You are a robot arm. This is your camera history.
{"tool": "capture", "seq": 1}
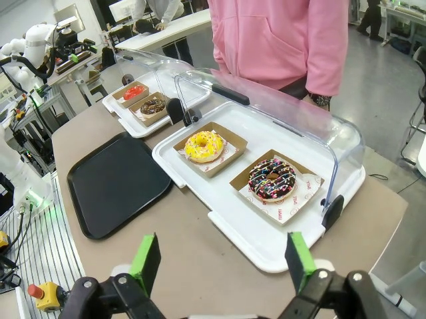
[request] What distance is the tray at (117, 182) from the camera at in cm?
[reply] 59.9 cm
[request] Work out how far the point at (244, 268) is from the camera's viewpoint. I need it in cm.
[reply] 37.6 cm
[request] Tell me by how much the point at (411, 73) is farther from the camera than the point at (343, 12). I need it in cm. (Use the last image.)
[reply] 160.0 cm
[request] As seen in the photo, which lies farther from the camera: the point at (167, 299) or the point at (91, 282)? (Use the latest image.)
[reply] The point at (167, 299)
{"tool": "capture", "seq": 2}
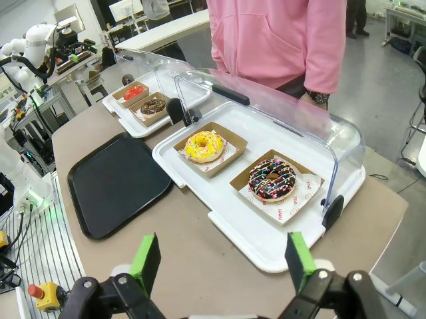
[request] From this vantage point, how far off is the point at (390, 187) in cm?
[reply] 121.6 cm
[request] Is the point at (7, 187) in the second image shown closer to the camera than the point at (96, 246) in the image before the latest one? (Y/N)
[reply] N
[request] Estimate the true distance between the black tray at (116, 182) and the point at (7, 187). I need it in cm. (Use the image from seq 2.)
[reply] 180.7 cm
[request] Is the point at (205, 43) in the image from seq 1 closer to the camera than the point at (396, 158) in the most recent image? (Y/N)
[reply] N
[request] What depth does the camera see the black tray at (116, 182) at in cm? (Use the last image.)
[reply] 60.0 cm
